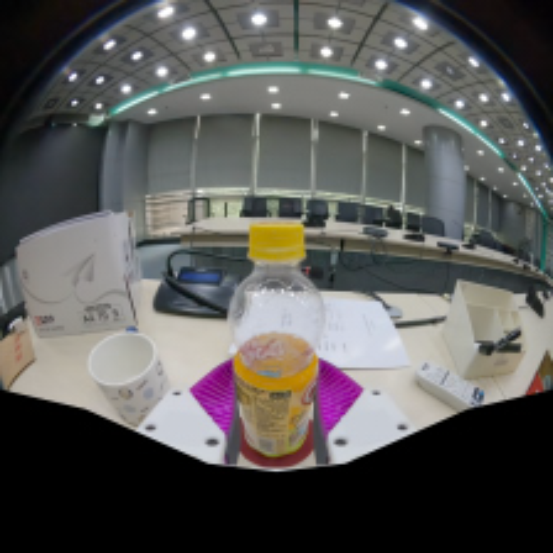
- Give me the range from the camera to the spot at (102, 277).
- 28.9 cm
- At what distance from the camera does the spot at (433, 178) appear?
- 312.7 cm
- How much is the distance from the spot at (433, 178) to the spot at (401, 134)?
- 187.0 cm
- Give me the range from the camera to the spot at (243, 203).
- 439.4 cm
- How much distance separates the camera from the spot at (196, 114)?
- 367.4 cm
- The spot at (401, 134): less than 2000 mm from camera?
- no
